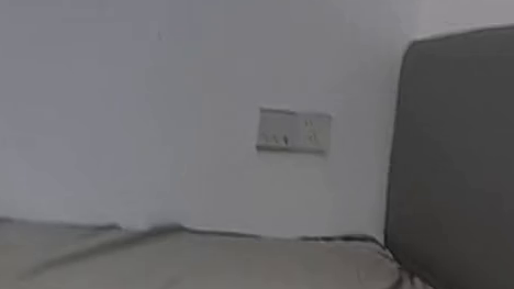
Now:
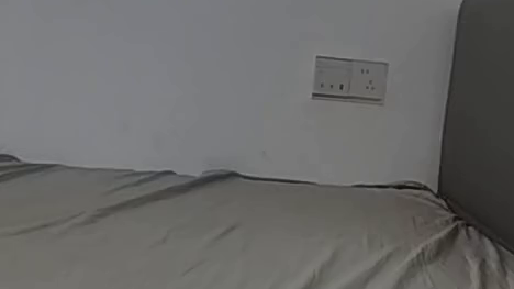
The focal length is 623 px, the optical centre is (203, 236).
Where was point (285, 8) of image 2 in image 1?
[230, 61]
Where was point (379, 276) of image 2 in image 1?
out of view
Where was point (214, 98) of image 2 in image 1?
[160, 151]
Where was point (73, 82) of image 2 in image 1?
[20, 135]
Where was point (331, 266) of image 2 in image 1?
out of view
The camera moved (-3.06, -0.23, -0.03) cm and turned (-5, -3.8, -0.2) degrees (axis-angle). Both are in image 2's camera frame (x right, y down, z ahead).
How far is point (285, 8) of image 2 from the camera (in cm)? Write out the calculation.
Match in image 1: (230, 61)
Lens distortion: too large to triangulate
Estimated depth ~ 137.2 cm
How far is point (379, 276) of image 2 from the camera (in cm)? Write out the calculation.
Match in image 1: out of view, so can't triangulate
Estimated depth ~ 91.4 cm
